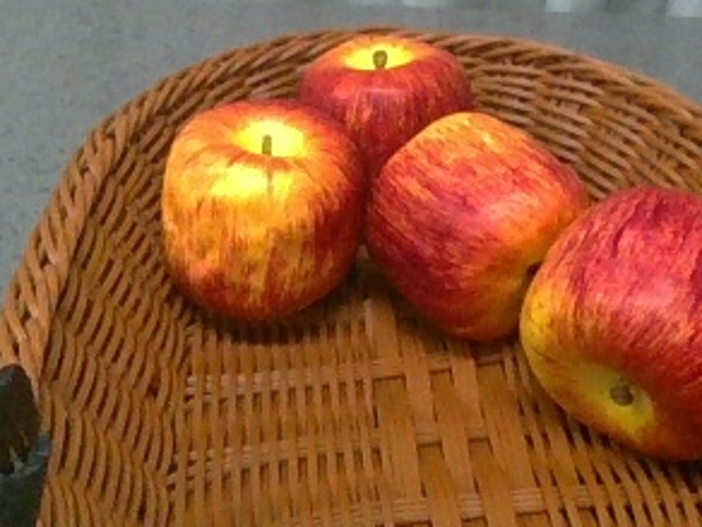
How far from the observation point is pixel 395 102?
1.114ft

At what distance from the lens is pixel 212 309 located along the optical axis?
1.031 feet

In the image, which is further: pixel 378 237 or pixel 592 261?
pixel 378 237

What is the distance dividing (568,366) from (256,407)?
0.097 meters

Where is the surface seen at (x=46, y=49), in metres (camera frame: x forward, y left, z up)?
(0.561, 0.182, 0.128)

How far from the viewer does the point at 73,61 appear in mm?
544

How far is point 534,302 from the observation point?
0.875 feet

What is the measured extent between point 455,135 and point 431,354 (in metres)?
0.072

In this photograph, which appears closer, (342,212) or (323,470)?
(323,470)

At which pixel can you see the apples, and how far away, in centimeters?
[664, 318], 23.8 centimeters

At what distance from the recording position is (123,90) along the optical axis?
20.26 inches

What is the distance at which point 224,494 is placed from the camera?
27.0 cm

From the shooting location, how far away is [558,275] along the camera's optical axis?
0.851ft

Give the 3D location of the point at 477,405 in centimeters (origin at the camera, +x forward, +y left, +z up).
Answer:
(30.1, -3.9, -4.3)

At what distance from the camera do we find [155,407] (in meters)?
0.284

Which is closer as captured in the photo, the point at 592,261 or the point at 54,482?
the point at 54,482

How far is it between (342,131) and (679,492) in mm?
151

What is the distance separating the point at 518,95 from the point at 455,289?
146mm
